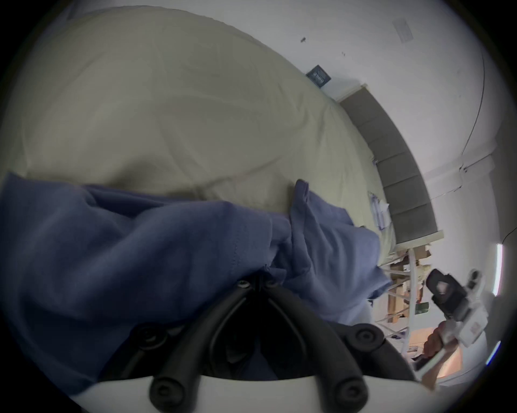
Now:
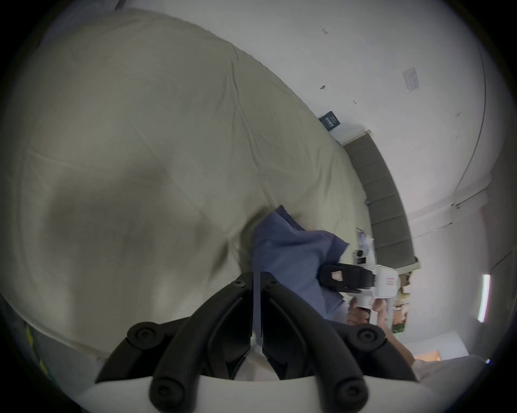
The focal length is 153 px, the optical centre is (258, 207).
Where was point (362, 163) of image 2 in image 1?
[362, 119]
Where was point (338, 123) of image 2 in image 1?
[329, 78]
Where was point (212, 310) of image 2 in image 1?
on the gripper
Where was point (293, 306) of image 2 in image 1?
on the gripper
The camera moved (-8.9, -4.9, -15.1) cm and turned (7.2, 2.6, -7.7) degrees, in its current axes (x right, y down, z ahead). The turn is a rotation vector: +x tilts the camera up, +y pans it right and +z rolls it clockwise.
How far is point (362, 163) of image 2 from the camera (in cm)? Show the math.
Match in image 1: (362, 119)
Lens distortion: too large to triangulate
Depth ≈ 106.7 cm
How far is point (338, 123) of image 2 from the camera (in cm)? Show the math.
Match in image 1: (329, 78)
Lens distortion: too large to triangulate
Depth ≈ 106.8 cm
